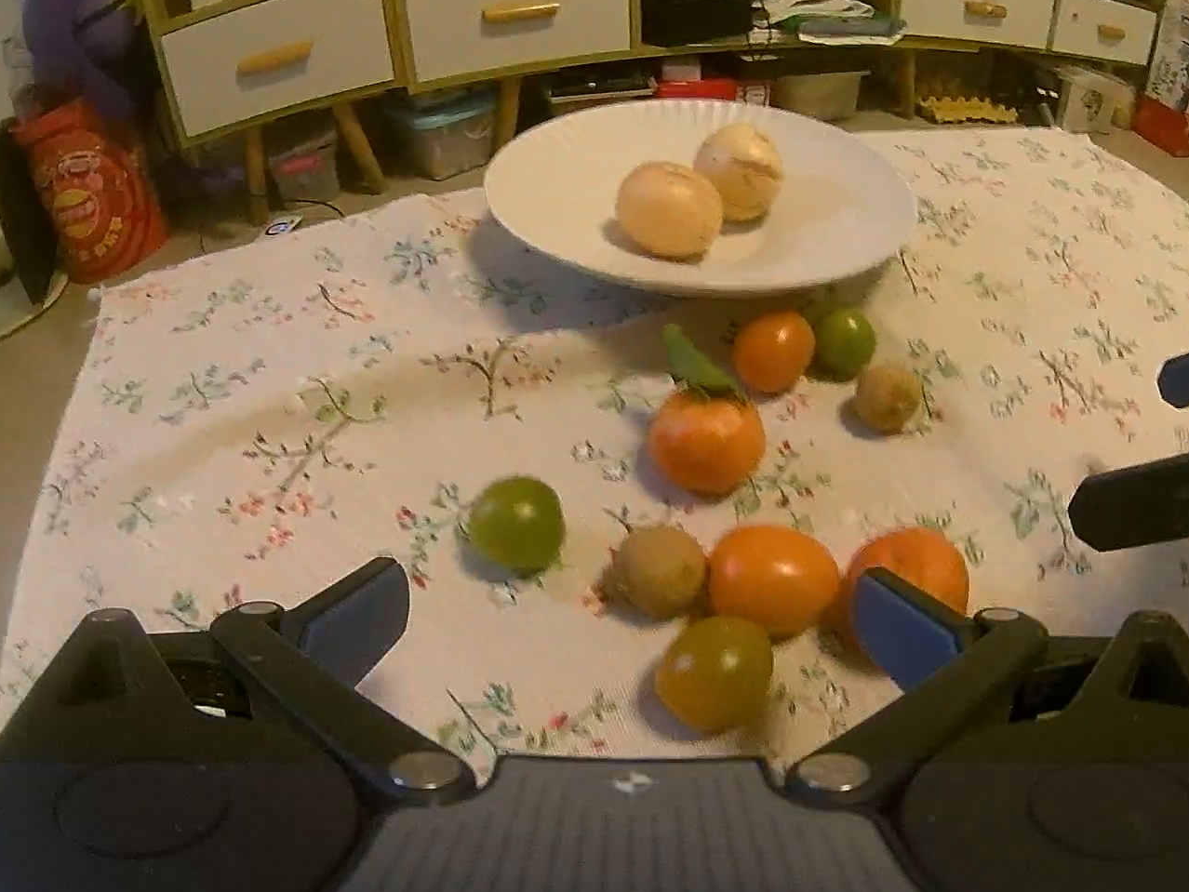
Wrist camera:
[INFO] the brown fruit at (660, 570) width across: 27 mm.
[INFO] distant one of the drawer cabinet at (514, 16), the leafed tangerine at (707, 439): The drawer cabinet.
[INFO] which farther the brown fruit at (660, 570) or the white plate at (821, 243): The white plate.
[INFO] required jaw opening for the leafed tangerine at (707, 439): 39 mm.
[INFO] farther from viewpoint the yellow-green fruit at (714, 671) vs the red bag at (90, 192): The red bag.
